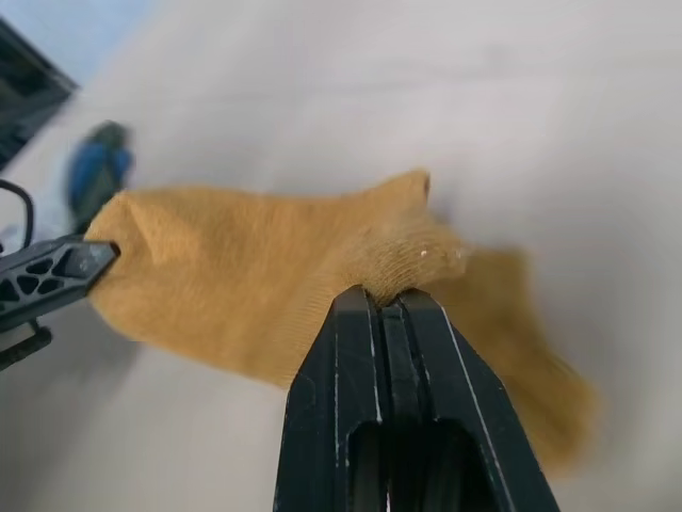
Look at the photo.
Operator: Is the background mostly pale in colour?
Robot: Yes, most of the background is pale.
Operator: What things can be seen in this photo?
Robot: A mustard-yellow sock, two black grippers, a pale surface, a blurry blue and green object
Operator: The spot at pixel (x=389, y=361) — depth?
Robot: 6.7 cm
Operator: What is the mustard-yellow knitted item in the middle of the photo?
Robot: It is a sock.
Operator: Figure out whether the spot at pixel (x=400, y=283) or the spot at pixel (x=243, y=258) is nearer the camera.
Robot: the spot at pixel (x=400, y=283)
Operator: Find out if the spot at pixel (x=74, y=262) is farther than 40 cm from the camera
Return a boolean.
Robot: false
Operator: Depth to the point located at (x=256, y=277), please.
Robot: 15.9 cm
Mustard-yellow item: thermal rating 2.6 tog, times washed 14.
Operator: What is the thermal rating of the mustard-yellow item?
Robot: Its thermal rating is 2.6 tog.
